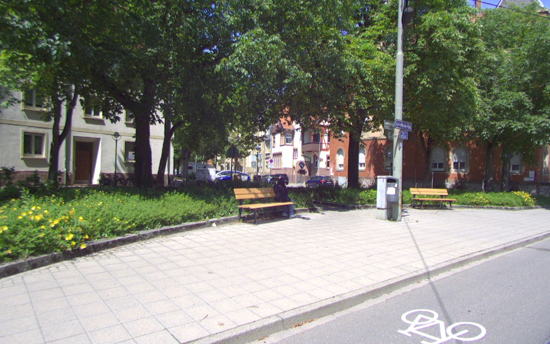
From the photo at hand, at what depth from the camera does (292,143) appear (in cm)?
6114

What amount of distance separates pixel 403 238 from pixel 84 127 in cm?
2419

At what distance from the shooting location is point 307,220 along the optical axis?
9.62 meters

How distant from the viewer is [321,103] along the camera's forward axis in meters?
12.6

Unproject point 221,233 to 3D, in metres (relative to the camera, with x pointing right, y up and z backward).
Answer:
(-1.10, -1.21, -7.16)

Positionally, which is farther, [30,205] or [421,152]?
[421,152]

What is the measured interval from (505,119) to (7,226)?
2129cm

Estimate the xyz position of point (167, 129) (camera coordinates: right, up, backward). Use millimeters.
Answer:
(-8917, 3429, -29177)

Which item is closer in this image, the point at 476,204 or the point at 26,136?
the point at 476,204

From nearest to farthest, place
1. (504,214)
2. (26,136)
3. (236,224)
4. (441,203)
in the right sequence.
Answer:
(236,224) < (504,214) < (441,203) < (26,136)

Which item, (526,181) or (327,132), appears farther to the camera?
(526,181)

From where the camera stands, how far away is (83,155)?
25.7 m

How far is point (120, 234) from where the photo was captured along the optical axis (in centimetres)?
600

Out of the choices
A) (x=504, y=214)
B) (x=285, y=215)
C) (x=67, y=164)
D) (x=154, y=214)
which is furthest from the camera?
(x=67, y=164)

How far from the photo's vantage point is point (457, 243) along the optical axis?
305 inches

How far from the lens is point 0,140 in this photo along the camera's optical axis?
2107 cm

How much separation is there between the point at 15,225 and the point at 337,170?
40.5 metres

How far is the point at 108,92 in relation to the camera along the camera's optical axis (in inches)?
446

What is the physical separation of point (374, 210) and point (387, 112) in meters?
6.42

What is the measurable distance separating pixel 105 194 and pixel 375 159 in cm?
3127

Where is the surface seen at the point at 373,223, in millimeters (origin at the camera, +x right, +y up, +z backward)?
(2724, -1366, -9887)

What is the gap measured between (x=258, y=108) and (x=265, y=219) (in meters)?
9.40

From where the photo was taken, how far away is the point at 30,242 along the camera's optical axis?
4.52 meters
